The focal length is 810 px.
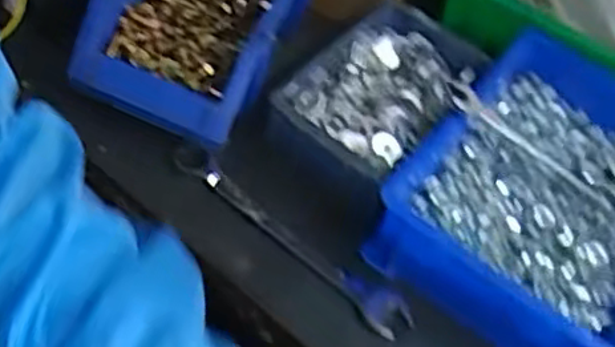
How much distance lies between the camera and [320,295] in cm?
48.0

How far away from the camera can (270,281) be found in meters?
0.48

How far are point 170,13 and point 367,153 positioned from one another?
0.554 ft

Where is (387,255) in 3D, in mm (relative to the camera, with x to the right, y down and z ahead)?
(45, 47, 492)

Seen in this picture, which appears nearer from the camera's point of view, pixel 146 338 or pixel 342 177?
pixel 146 338

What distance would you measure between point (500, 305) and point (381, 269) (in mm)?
72

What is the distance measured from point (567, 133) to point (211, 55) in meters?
0.24

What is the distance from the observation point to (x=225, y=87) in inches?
20.26

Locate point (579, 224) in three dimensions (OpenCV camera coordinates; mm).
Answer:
(161, 29, 522)

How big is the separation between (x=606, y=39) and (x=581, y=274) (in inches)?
6.09

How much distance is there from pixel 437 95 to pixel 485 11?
77 millimetres

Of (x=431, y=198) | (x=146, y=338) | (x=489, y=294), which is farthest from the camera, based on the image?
(x=431, y=198)

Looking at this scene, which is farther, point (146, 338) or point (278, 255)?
point (278, 255)

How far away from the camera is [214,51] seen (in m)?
0.54

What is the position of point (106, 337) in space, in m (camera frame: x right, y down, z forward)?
(-0.079, 0.064, 0.315)

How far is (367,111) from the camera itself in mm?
528

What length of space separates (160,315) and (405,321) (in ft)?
0.63

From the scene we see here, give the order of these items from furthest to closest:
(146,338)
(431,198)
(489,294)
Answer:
(431,198)
(489,294)
(146,338)

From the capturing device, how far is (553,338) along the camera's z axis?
0.45 m

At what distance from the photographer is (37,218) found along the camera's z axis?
33.5 cm

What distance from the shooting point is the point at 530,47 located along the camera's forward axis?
56.0cm

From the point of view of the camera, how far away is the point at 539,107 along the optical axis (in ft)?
1.85

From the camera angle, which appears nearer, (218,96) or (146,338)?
(146,338)
